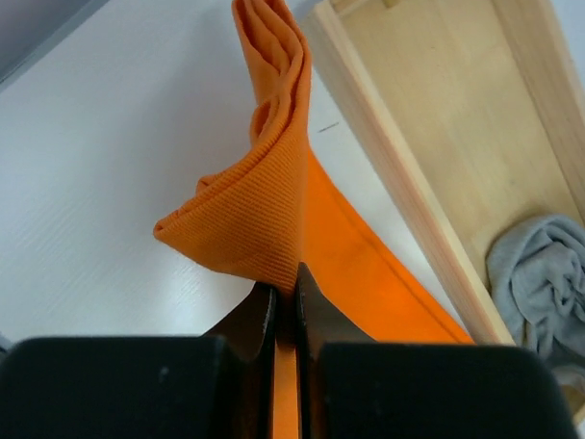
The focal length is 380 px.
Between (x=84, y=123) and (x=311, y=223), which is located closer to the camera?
(x=84, y=123)

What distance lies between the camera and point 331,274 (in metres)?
0.369

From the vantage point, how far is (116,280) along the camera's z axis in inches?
12.54

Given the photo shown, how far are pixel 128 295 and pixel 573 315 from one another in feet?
1.698

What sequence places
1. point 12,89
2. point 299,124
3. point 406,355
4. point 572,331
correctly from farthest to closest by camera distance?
point 572,331, point 12,89, point 299,124, point 406,355

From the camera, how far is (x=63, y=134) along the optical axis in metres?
0.294

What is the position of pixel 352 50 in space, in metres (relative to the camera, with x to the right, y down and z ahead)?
(0.049, -0.138, 0.308)

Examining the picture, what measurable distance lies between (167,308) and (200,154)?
0.456ft

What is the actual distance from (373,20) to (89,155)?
0.285 metres

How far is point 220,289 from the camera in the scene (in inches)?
13.67

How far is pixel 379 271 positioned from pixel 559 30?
1.021 feet

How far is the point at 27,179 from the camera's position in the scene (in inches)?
11.41

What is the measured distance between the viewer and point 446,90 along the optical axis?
39.7cm

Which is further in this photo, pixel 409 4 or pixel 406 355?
pixel 409 4

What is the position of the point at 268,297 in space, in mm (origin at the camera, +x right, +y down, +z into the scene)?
(-6, 22, 104)

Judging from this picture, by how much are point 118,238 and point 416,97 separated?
1.028 feet

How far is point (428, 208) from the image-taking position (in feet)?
1.147

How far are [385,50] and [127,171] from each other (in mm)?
265

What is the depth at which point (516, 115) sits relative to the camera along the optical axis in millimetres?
432

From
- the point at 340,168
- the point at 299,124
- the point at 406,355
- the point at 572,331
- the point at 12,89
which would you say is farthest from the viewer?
the point at 572,331

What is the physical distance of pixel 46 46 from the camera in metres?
0.286

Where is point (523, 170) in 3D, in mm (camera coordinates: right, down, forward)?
(275, -58, 445)

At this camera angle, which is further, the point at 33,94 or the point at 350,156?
the point at 350,156
